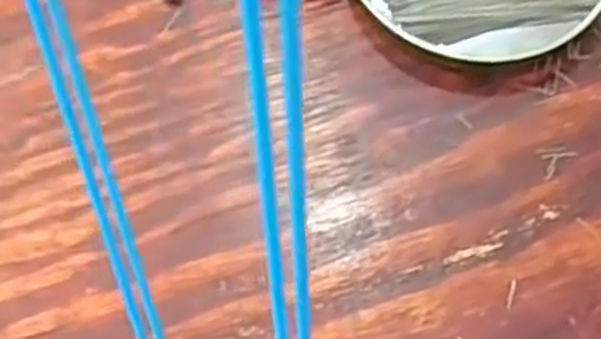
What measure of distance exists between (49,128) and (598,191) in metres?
0.252

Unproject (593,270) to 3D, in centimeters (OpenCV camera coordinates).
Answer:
(12.9, 4.4, 39.1)

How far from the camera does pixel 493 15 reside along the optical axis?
0.430m

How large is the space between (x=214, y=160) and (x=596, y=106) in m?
0.179

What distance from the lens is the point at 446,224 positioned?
40.4 cm

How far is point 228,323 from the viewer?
39.3cm

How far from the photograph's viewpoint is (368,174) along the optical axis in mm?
419

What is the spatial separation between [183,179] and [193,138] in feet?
0.068

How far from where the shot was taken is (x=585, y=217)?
400 mm

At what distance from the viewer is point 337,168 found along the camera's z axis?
422mm

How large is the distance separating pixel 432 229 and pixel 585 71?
0.109 metres

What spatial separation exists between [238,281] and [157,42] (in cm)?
12.6

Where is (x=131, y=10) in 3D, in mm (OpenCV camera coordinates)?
(-81, -77, 453)

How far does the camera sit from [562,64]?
16.84 inches

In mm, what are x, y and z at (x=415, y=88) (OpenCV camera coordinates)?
(55, -39, 433)

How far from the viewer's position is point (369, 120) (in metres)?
0.431

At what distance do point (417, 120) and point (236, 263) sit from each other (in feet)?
0.351

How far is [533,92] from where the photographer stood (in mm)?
422
